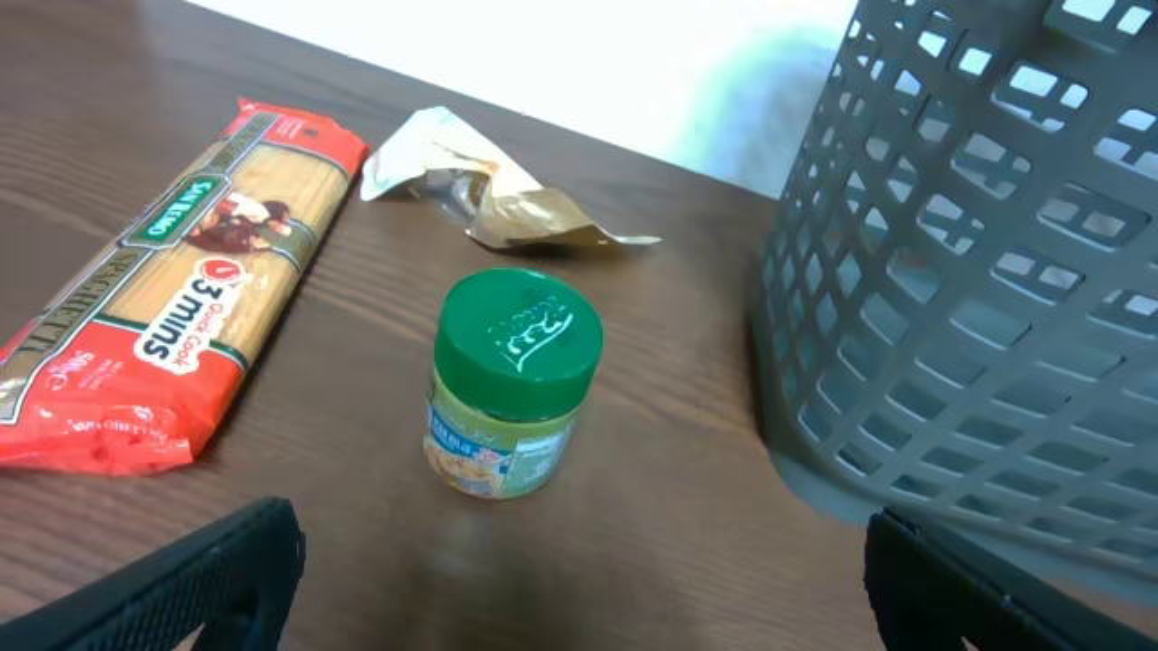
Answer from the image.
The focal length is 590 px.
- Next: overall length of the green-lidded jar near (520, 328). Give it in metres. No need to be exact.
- 0.10 metres
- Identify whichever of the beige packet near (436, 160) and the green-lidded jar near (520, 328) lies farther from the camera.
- the beige packet
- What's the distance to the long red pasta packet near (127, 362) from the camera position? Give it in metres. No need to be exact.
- 0.23 metres
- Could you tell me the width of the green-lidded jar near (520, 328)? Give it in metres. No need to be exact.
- 0.06 metres
